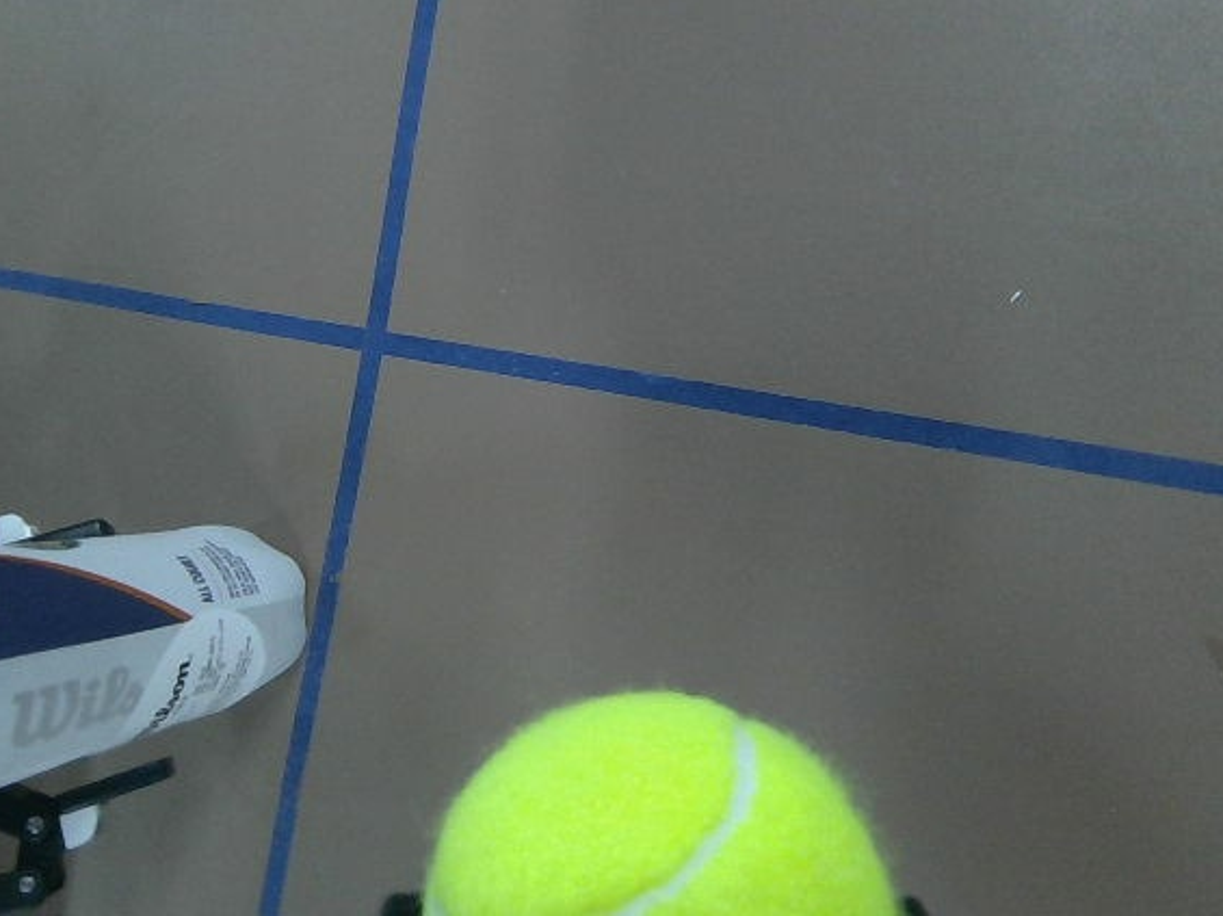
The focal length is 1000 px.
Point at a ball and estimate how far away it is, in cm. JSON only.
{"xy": [663, 808], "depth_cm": 13.9}
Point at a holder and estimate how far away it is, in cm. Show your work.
Pixel: (68, 657)
Edges: (63, 541), (96, 753)
Size in the image = √((96 − 63)² + (753 − 541)²) = 215 px
Real size ≈ 6.9 cm
Distance = focal length × real size ÷ size in the image = 1000 × 6.9 ÷ 215 = 32.1 cm
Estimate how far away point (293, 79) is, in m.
0.454
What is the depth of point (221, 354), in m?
0.457
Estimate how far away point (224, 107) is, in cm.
46.5
